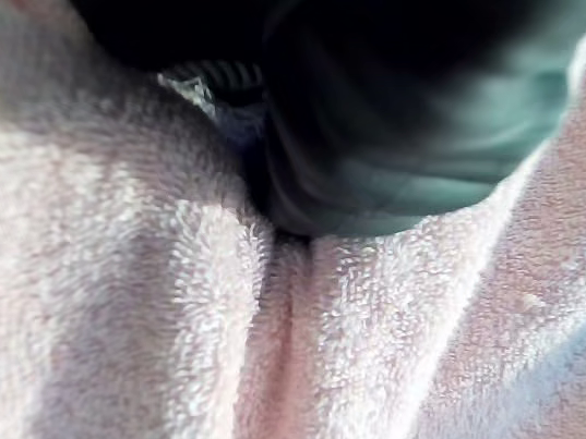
Q1. Please determine how far apart the surface at x=498, y=157 and the surface at x=20, y=395 are.
A1. 12.6 centimetres

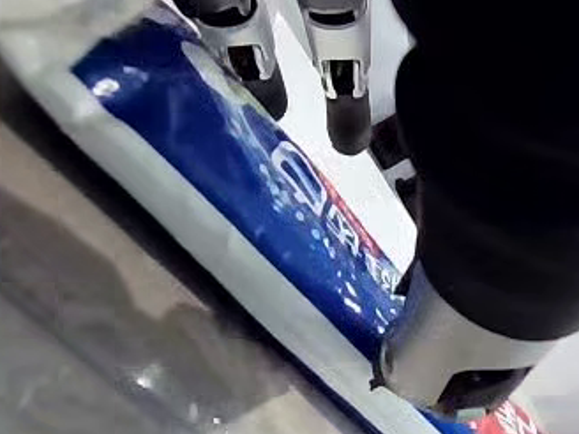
Q2. Please determine how far apart the tube at pixel x=255, y=189 and the surface at x=20, y=62 are.
A2. 4.2 centimetres

